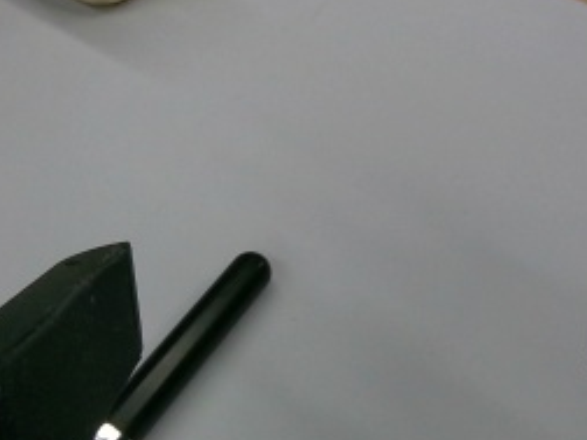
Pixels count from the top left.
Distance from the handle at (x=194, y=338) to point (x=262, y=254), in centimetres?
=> 4 centimetres
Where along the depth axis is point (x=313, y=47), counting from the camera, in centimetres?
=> 30 centimetres
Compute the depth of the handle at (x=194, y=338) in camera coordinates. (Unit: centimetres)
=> 18 centimetres
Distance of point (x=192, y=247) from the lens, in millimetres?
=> 215 millimetres
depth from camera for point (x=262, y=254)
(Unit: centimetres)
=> 20 centimetres
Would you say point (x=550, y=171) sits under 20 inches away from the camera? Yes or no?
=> yes
